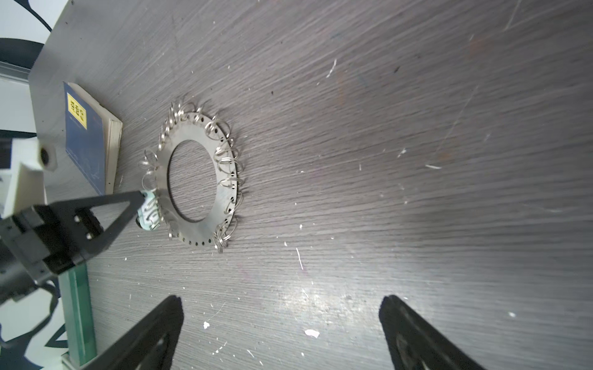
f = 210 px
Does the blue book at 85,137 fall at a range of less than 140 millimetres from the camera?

no

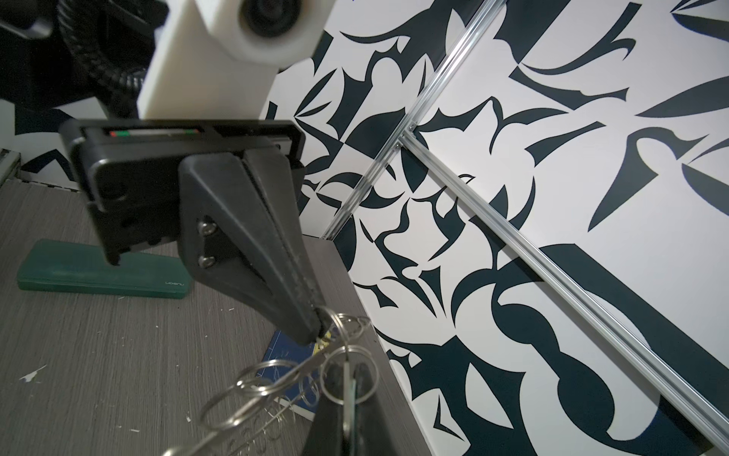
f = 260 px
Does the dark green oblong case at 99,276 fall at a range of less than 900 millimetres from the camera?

yes

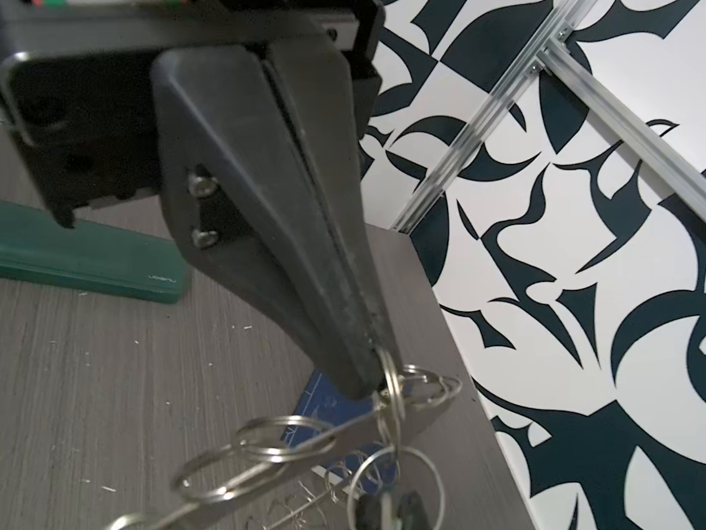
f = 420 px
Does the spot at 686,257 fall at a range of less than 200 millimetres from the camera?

no

